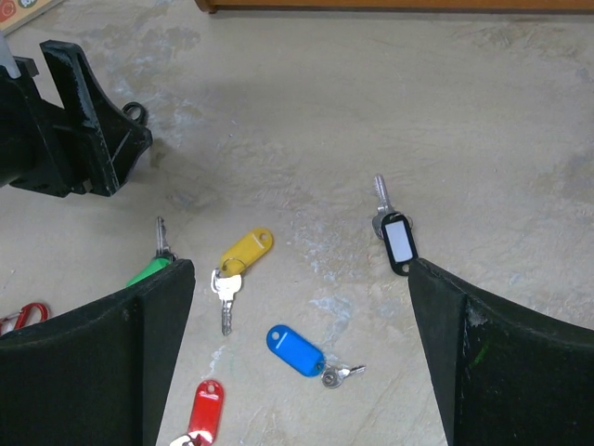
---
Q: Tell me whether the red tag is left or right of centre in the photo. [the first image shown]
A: left
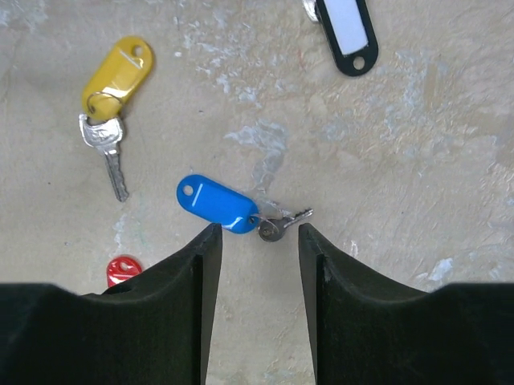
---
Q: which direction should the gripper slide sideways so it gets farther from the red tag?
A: right
